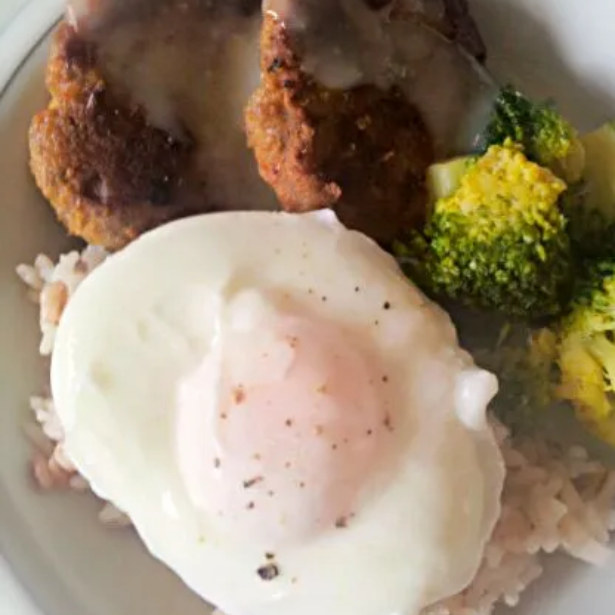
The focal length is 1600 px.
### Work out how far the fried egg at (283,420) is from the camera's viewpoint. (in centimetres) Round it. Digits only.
32

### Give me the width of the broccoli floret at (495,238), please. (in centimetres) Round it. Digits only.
3

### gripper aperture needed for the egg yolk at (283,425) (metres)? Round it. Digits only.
0.04

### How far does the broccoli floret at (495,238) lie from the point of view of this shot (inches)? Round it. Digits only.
14

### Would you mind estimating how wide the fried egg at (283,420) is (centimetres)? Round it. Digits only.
10

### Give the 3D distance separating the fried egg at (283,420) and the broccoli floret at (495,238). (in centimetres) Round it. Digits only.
6

